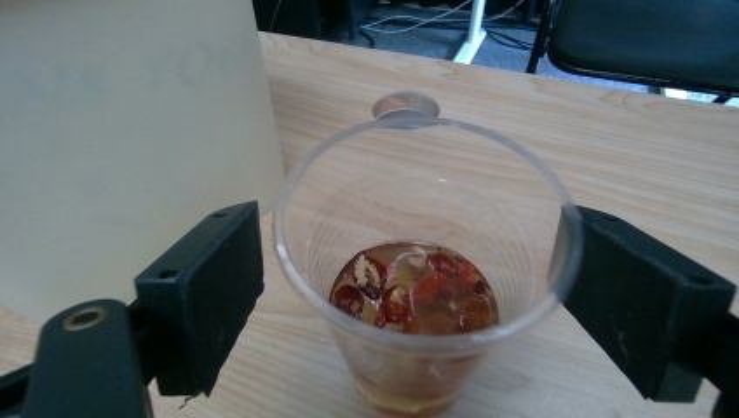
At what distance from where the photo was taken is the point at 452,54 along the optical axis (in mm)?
1604

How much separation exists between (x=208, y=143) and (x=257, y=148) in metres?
0.027

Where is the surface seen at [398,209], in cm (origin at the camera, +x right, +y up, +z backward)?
(1.0, 0.0, -12.8)

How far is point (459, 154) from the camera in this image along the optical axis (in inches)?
3.85

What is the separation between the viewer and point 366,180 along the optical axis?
0.394ft

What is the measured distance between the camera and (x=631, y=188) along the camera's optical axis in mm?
217

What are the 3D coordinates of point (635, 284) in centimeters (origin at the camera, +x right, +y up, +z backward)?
(5.0, -1.4, -7.1)

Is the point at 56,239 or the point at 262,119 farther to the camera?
the point at 262,119

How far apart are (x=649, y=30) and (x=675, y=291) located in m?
0.888

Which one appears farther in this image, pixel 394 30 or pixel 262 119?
pixel 394 30

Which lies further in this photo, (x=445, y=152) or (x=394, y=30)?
(x=394, y=30)

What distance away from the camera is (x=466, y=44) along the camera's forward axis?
1.594m

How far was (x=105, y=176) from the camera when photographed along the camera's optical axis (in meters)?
0.142

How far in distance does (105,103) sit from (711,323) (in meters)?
0.171

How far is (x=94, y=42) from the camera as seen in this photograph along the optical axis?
0.385ft

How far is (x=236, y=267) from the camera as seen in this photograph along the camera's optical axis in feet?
0.273

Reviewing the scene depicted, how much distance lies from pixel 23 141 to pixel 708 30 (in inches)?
39.16

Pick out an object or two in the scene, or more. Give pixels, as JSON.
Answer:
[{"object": "clear plastic cup", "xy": [427, 262]}]
